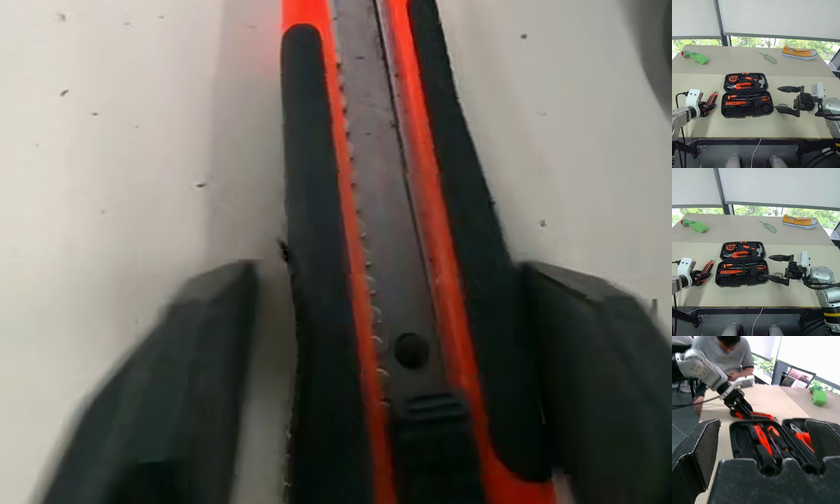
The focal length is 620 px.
Q: How far is the utility knife at (385,265) from me, looking through this camera?
(A) 7.5 in
(B) 14.8 in
(C) 3.8 in
A: C
Q: how far the worktop at (27,110) from the utility knife at (385,265)
(A) 6.3 in
(B) 2.9 in
A: B
Q: please estimate depth for the worktop at (27,110)
(A) 1.0 in
(B) 4.5 in
(C) 2.1 in
(D) 0.5 in
A: B
Q: So how far away from us is the spot at (357,0) in this picture?
(A) 2.2 in
(B) 4.5 in
(C) 9.2 in
(D) 18.8 in
A: B
Q: The spot at (565,129) or the spot at (480,243): which one is nearer the camera?
(A) the spot at (480,243)
(B) the spot at (565,129)
A: A
